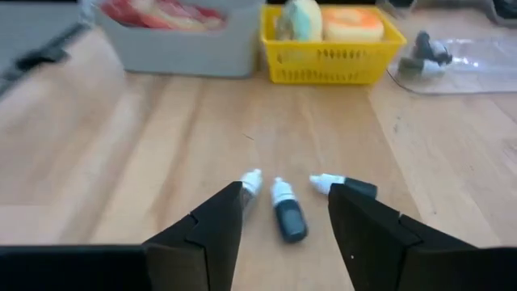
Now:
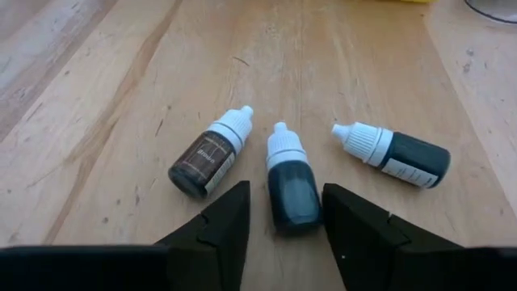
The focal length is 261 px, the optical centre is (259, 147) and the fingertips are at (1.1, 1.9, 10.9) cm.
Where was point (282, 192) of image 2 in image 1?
[283, 218]
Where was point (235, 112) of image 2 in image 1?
[250, 174]
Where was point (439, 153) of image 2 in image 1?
[371, 187]
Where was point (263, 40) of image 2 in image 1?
[261, 120]
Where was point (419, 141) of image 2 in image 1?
[360, 182]
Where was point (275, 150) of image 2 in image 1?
[276, 194]
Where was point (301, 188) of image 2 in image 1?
[294, 215]
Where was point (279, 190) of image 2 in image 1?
[281, 217]
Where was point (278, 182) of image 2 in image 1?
[280, 212]
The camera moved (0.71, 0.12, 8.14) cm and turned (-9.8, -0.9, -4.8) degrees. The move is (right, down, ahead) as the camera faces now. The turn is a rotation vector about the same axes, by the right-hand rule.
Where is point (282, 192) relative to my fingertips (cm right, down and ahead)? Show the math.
Match in image 1: (283, 218)
Lens distortion: small
Without the rotation = (283, 218) rotated by (9.8, 0.9, 4.8) degrees = (282, 174)
Disparity in y = 174 − 192 = -18 px
Pixels from centre = 174 − 147 = 27 px
Depth = (focal length × move down − pixels from centre × move ahead) / disparity = (261 × 0.12 − 27 × 8.14) / (-18) = (31.32 − 219.78) / (-18) = -188.46 / (-18) = 10.5 cm
Right of the camera = (x − centre x) × depth / focal length = (282 − 259) × 10.5 / 261 = 0.9 cm
Down from the camera = (y − centre y) × depth / focal length = (192 − 147) × 10.5 / 261 = 1.8 cm
Offset = (right, down, depth) − fingertips = (0.9, 1.8, 10.5) − (1.1, 1.9, 10.9) = (-0.2, -0.1, -0.4) cm
Between the fingers? yes
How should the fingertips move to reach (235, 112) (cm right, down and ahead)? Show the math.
Match in image 1: (250, 174)
Lens distortion: small
Without the rotation = (250, 174) rotated by (9.8, 0.9, 4.8) degrees = (254, 129)
Disparity in x = 254 − 235 = 19 px
Pixels from centre = 254 − 259 = -5 px
Depth = (focal length × move right − pixels from centre × move ahead) / disparity = (261 × 0.71 − (-5) × 8.14) / 19 = (185.31 − (-40.7)) / 19 = 226.01 / 19 = 11.9 cm
Right of the camera = (x − centre x) × depth / focal length = (235 − 259) × 11.9 / 261 = -1.1 cm
Down from the camera = (y − centre y) × depth / focal length = (112 − 147) × 11.9 / 261 = -1.6 cm
Offset = (right, down, depth) − fingertips = (-1.1, -1.6, 11.9) − (1.1, 1.9, 10.9) = (-2.2, -3.5, 1.0) cm
Between the fingers? no
